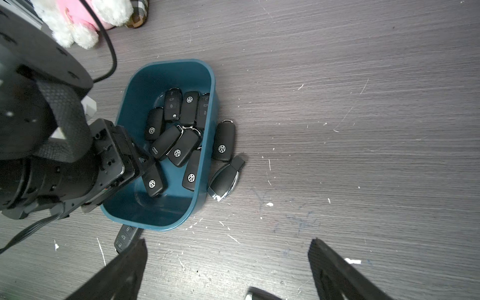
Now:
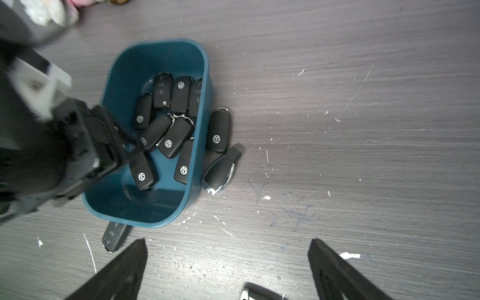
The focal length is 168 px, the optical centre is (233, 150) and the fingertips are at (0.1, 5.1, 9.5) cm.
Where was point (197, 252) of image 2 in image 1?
[203, 256]
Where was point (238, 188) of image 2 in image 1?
[242, 195]
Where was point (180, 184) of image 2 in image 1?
[187, 190]
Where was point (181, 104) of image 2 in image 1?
[190, 117]
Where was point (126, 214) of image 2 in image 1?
[138, 218]
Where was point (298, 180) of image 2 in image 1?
[299, 188]
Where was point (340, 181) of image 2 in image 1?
[339, 189]
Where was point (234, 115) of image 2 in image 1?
[238, 126]
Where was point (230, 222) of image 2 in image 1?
[235, 227]
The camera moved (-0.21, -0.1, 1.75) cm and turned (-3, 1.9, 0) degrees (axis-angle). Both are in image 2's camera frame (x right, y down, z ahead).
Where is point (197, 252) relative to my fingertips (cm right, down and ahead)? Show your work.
Same point in image 1: (203, 256)
Lens distortion: small
Without the rotation = (203, 256) rotated by (3, -1.9, 0) degrees = (198, 245)
Disparity in y = 245 - 252 = -7 px, too small to triangulate
Depth ~ 24.8 cm
Right of the camera ~ -5.3 cm
Down from the camera ~ 14.0 cm
From the fingertips = (right, down, depth) - fingertips = (-5.3, 14.0, 24.8) - (0.1, 5.1, 9.5) = (-5.4, 8.9, 15.3) cm
If I closed now, would that point be between the fingertips? no
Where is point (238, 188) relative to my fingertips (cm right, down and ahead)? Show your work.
Same point in image 1: (242, 195)
Lens distortion: small
Without the rotation = (242, 195) rotated by (3, -1.9, 0) degrees = (236, 186)
Disparity in x = 236 - 238 = -2 px, too small to triangulate
Depth ~ 25.3 cm
Right of the camera ~ 0.7 cm
Down from the camera ~ 5.2 cm
From the fingertips = (right, down, depth) - fingertips = (0.7, 5.2, 25.3) - (0.1, 5.1, 9.5) = (0.6, 0.1, 15.8) cm
If I closed now, would that point be between the fingertips? no
